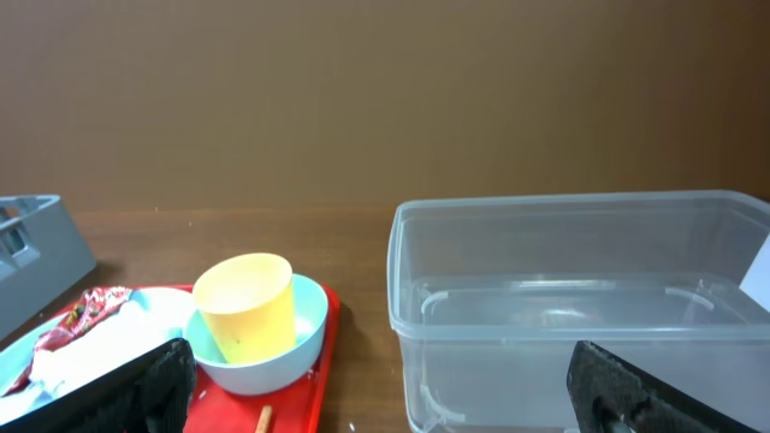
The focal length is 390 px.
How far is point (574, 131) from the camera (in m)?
0.564
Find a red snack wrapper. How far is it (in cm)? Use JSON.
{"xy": [100, 301], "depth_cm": 40.1}
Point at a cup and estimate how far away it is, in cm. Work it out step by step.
Pixel: (242, 290)
Endpoints: (234, 257), (268, 359)
Apparent size = sqrt((268 - 234)**2 + (359 - 257)**2) = 108 px
Real size ~ 8.9 cm
Distance = focal length * real size / apparent size = 390 * 8.9 / 108 = 32.1 cm
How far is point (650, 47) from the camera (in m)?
0.501
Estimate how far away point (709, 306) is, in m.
0.371
